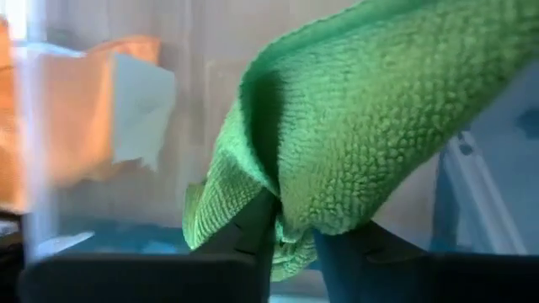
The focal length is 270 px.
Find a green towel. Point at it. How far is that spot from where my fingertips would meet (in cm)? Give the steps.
Where the fingertips would meet: pixel (296, 201), depth ~ 11.0 cm
Green towel: pixel (370, 135), depth ~ 6.7 cm
Ahead = object depth - fingertip depth = 6.7 - 11.0 = -4.3 cm
Right of the fingertips ~ 1.4 cm
Down from the fingertips ~ -2.3 cm
Total distance = sqrt(ahead**2 + right**2 + down**2) = sqrt((-4.3)**2 + 1.4**2 + (-2.3)**2) = 5.1 cm
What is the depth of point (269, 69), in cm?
8.5
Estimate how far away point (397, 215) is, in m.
0.248
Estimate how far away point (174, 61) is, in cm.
25.3
